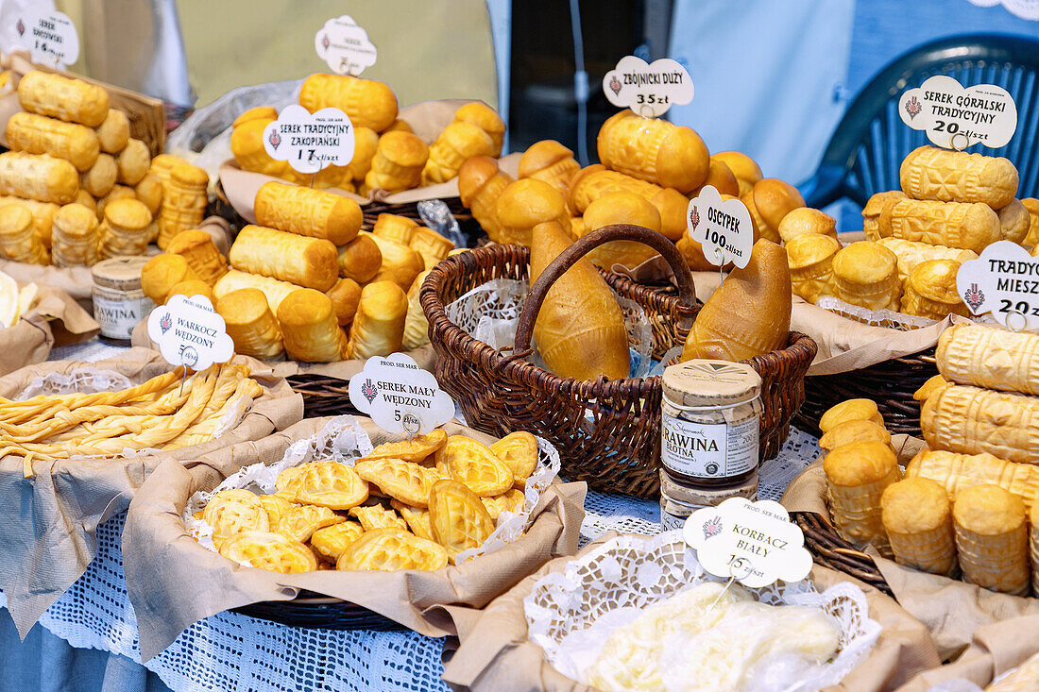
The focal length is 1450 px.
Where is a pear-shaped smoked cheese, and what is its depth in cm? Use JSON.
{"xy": [575, 315], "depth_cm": 142.8}
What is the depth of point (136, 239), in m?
1.876
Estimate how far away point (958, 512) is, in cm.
108.8
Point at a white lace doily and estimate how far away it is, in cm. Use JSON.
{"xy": [349, 450], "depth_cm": 137.9}
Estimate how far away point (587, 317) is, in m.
1.426
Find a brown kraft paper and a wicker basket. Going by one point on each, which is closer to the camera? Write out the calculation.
Brown kraft paper: at (226, 582), depth ≈ 113.9 cm
Wicker basket: at (598, 405), depth ≈ 127.5 cm
Depths: 113.9 < 127.5
Closer: brown kraft paper
